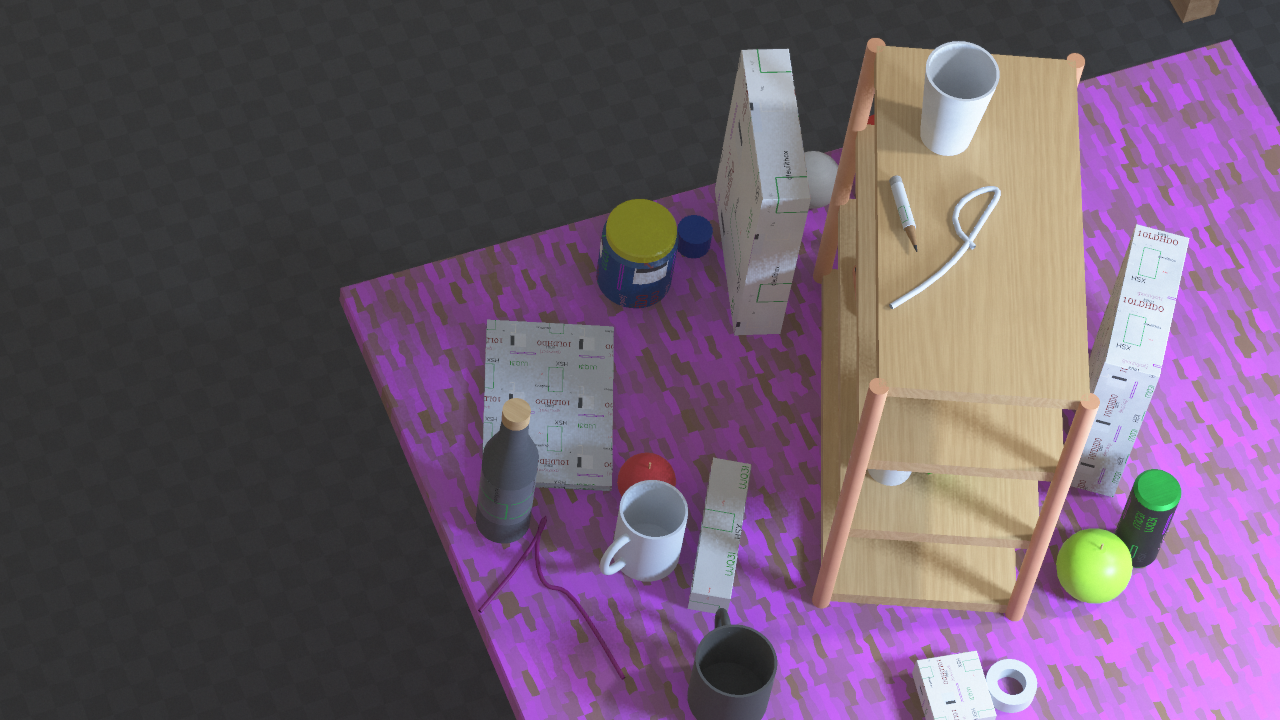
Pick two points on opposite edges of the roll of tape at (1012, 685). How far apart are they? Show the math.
Actual size ≈ 5.5 cm
Edge pixels: (989, 692), (1036, 678)
Size in the image = √((1036 − 989)² + (692 − 678)²) = 49 px
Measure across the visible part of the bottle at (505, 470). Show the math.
Actual size ≈ 6.0 cm
Edge pixels: (481, 467), (536, 474)
Size in the image = √((536 − 481)² + (474 − 467)²) = 55 px
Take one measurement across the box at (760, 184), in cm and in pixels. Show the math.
Actual size ≈ 33.4 cm
Edge pixels: (743, 50), (780, 330)
Size in the image = √((780 − 743)² + (330 − 50)²) = 282 px
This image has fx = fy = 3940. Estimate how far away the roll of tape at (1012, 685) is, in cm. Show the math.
Depth = focal length × actual size / size in the image = 3940 × 5.5 / 49 = 442.2 cm
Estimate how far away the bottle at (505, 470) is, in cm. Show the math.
Depth = focal length × actual size / size in the image = 3940 × 6.0 / 55 = 429.8 cm
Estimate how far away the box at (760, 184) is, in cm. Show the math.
Depth = focal length × actual size / size in the image = 3940 × 33.4 / 282 = 466.7 cm
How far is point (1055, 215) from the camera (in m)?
4.078
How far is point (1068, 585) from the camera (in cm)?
431.2
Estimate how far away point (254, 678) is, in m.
4.923
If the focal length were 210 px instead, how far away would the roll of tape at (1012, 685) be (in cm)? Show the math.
Depth = focal length × actual size / size in the image = 210 × 5.5 / 49 = 23.6 cm
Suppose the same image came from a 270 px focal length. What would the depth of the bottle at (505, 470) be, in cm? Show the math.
Depth = focal length × actual size / size in the image = 270 × 6.0 / 55 = 29.5 cm
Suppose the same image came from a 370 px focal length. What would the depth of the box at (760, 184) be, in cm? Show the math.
Depth = focal length × actual size / size in the image = 370 × 33.4 / 282 = 43.8 cm
